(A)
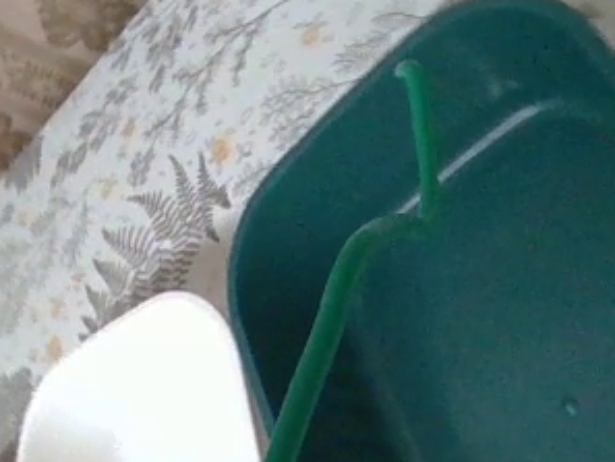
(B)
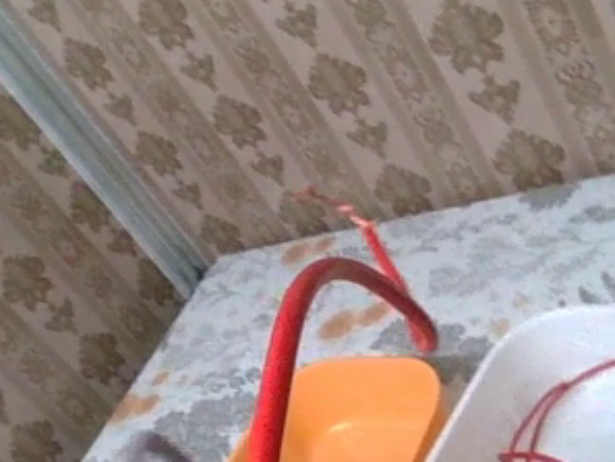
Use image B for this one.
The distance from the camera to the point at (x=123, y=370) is 1012 mm.
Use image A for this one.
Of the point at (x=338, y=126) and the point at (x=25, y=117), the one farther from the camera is the point at (x=25, y=117).
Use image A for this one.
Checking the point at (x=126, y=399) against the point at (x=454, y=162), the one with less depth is the point at (x=454, y=162).
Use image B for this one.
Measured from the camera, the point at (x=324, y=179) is 910 mm away.
